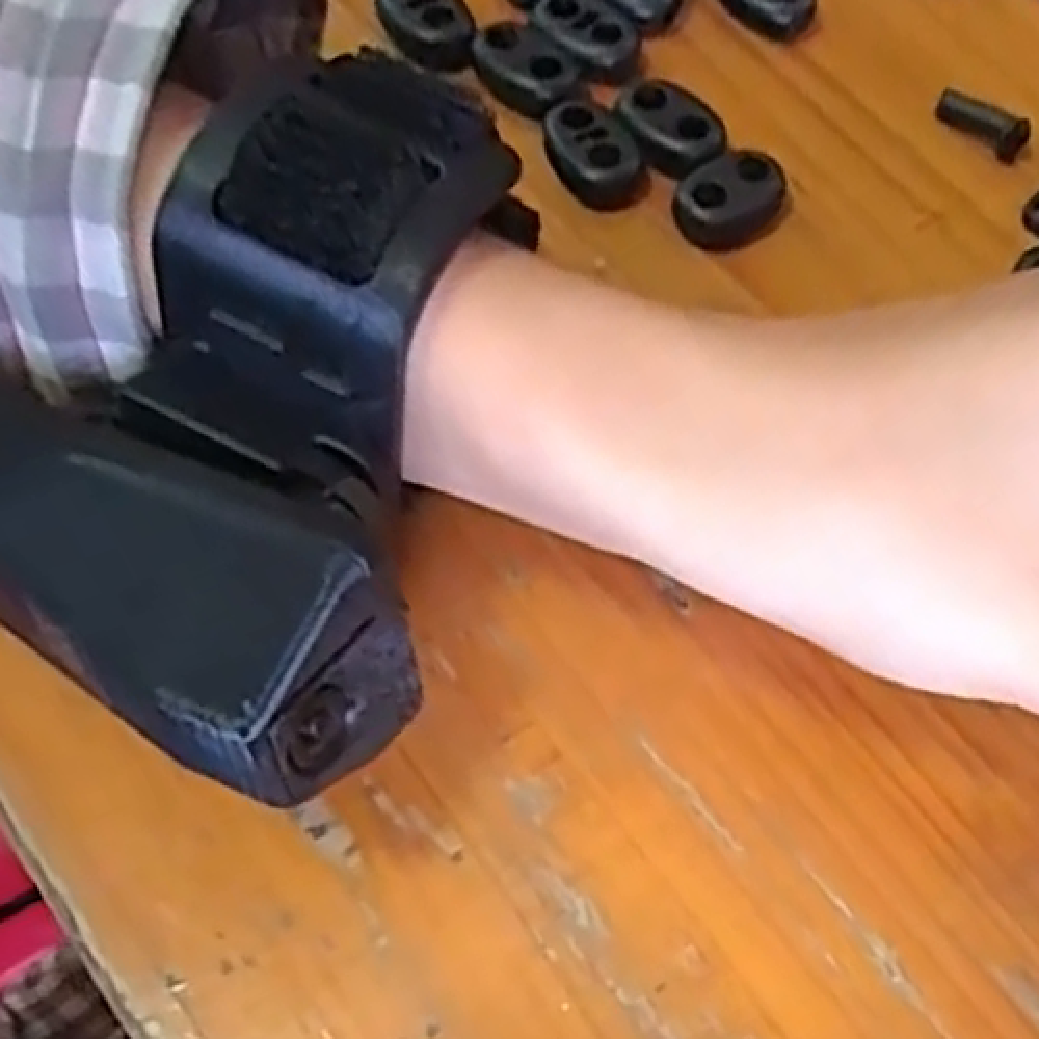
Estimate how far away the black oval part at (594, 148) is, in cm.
22.5
